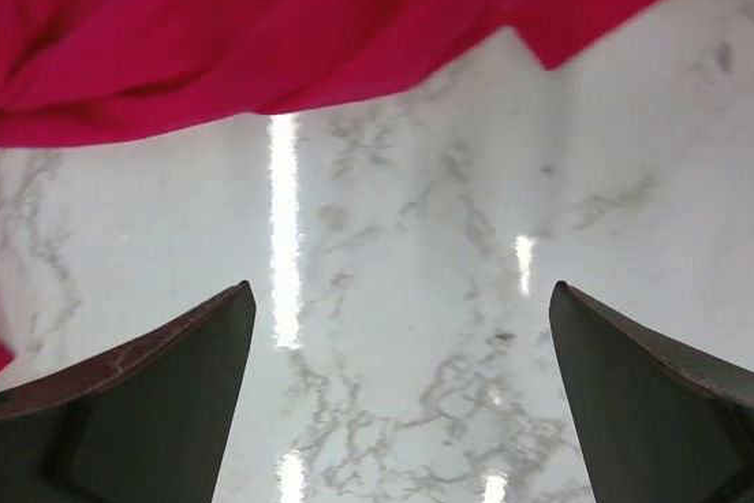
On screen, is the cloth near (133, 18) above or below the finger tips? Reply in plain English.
The cloth near (133, 18) appears above the finger tips in the picture.
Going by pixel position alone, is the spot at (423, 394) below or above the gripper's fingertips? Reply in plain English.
The spot at (423, 394) appears below the gripper's fingertips in the photo.
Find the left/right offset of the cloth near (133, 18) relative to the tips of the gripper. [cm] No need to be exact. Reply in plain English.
Roughly 10 cm to the left.
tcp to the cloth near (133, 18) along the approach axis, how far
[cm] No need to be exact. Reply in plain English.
It's 11 cm.
